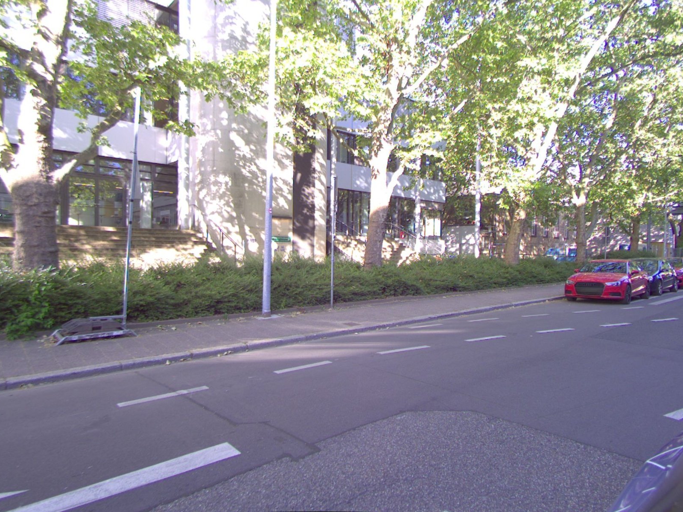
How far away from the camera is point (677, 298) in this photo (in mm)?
15298

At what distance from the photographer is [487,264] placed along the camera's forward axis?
1752cm

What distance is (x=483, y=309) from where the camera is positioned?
11.9 metres

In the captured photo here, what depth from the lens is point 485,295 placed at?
14.4 meters

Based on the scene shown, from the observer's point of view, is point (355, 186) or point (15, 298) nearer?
point (15, 298)

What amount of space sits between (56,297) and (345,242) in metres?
16.3

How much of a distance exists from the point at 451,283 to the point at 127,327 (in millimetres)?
10369

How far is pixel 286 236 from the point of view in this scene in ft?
64.1

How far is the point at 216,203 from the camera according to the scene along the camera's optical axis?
17.6 metres

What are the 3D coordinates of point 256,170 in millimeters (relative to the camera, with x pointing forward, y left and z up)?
(18423, 3739, 3634)

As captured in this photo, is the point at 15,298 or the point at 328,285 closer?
the point at 15,298

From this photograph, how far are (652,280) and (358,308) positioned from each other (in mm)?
11897

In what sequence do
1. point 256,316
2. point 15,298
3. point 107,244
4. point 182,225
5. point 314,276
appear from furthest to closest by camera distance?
point 182,225, point 107,244, point 314,276, point 256,316, point 15,298

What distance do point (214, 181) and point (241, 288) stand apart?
9.28 meters

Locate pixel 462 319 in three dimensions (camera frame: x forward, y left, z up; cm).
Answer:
(1016, -283, -144)

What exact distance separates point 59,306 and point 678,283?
22.5m

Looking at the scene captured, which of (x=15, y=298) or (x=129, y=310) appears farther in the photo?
(x=129, y=310)

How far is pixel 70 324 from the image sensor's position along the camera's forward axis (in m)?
6.55

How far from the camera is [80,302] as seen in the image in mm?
7021

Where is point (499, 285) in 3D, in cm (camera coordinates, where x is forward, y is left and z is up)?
(1676, -610, -110)

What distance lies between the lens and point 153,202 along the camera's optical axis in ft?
66.7

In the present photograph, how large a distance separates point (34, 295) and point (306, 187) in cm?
1469

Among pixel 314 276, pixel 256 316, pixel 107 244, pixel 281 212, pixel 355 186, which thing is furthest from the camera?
pixel 355 186
